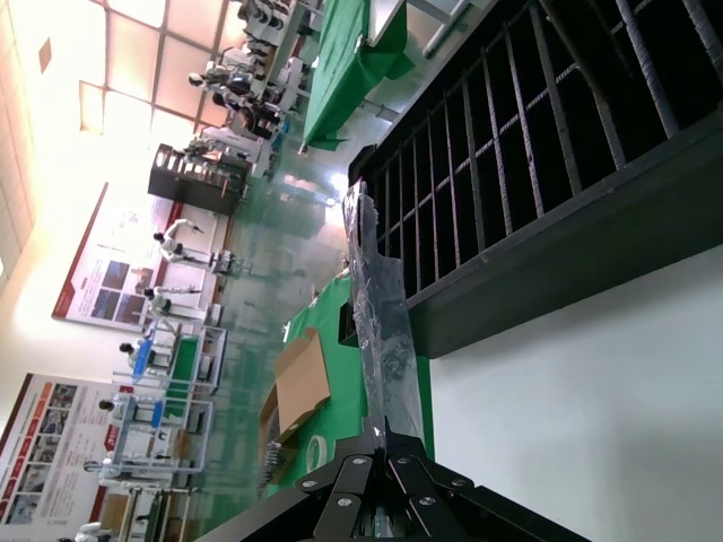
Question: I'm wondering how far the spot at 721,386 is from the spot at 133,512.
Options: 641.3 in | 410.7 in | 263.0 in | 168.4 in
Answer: 263.0 in

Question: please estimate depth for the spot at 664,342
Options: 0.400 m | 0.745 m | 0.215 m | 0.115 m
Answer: 0.400 m

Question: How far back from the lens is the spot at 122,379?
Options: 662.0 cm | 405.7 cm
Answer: 662.0 cm

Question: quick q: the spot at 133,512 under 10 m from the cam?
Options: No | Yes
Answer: Yes

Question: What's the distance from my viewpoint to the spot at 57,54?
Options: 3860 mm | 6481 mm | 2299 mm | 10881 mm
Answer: 6481 mm

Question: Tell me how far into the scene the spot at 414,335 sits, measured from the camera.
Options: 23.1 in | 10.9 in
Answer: 23.1 in

